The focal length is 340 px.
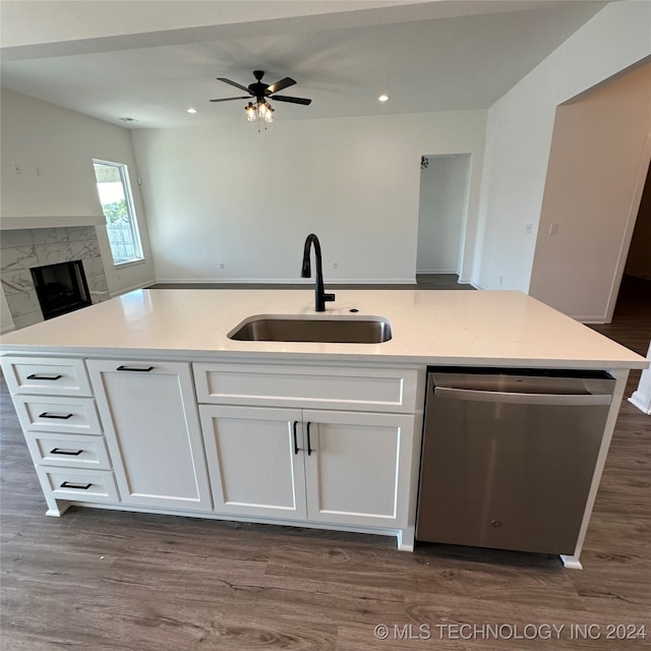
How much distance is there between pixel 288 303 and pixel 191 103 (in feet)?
15.0

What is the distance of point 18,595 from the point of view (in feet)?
4.42

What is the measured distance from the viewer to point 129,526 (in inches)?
64.3

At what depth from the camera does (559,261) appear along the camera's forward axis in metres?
3.94

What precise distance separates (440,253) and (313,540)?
6.96 meters

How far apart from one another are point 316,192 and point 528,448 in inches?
229

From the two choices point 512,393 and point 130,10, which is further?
point 130,10

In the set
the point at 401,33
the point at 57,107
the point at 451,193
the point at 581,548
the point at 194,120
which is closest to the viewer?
the point at 581,548

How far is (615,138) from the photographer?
353cm

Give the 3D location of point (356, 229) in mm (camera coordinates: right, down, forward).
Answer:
(566, -1754, 6289)

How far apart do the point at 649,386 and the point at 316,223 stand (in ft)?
17.0

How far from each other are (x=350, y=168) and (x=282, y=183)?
1253 millimetres

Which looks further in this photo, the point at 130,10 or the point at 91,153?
the point at 91,153

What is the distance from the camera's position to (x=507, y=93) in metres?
4.73

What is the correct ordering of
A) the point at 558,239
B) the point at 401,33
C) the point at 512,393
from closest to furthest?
the point at 512,393 → the point at 401,33 → the point at 558,239

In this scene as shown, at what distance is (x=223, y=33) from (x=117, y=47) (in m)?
0.69

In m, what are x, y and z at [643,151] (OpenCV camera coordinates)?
(3.24, -1.78, 3.51)

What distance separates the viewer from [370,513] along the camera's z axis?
1.43 metres

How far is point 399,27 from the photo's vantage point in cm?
292

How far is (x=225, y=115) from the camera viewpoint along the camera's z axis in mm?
5469

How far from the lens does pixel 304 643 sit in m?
1.16

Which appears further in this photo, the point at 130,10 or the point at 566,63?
the point at 566,63

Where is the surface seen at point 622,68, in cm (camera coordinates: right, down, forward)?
(223, -193, 259)
